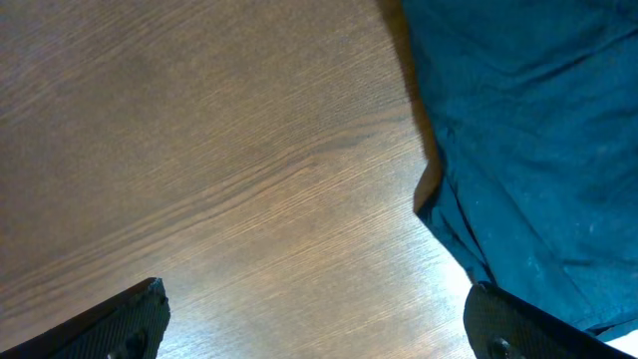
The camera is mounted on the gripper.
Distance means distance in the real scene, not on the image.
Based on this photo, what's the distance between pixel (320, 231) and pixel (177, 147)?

16 centimeters

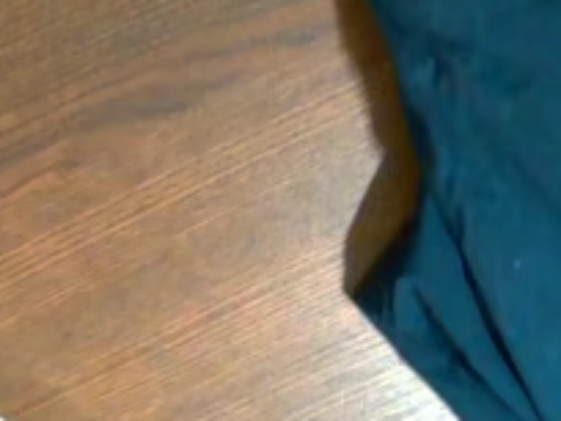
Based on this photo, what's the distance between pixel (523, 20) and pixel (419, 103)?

4 centimeters

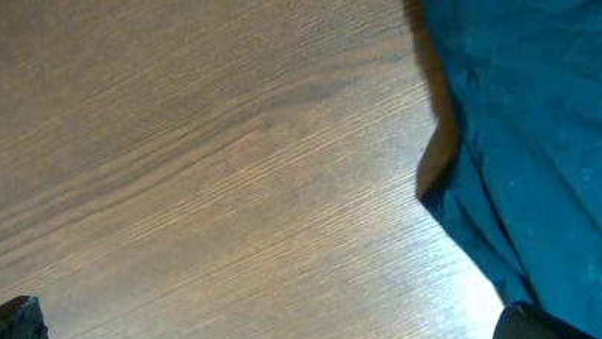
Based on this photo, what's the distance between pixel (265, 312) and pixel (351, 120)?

15 centimeters

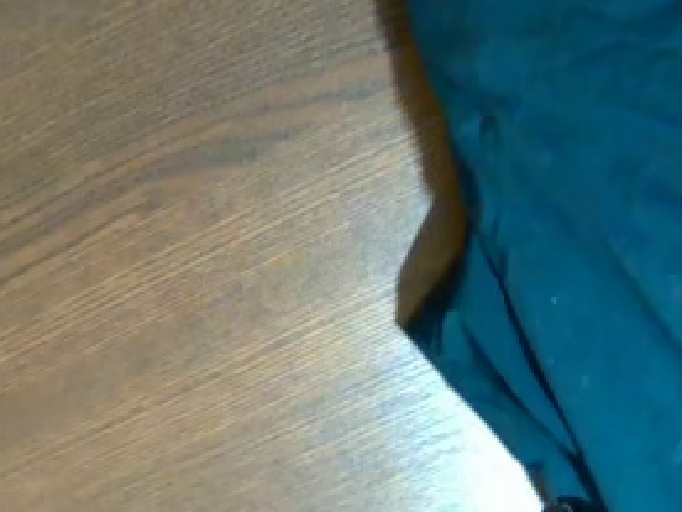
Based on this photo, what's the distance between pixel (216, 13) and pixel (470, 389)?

18 centimeters

